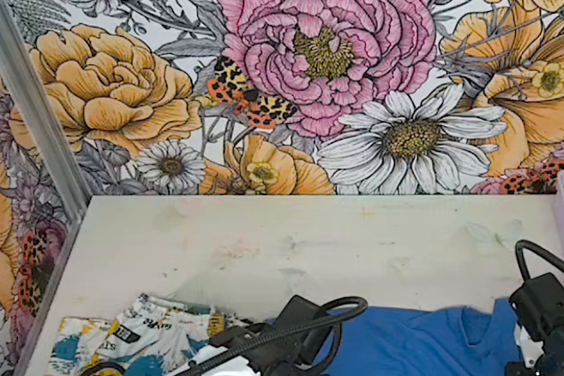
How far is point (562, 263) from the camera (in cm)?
68.3
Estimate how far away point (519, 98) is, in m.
1.109
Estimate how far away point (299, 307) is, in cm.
73.3
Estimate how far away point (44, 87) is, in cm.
108.2
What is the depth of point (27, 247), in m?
1.096
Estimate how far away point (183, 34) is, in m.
1.014
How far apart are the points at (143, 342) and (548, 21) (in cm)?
79.6
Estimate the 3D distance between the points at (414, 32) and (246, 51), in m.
0.268
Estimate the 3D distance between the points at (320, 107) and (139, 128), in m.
0.326
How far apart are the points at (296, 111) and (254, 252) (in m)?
0.257
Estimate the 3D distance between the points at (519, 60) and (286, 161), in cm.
44.9
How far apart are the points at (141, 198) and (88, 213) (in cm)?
10.0
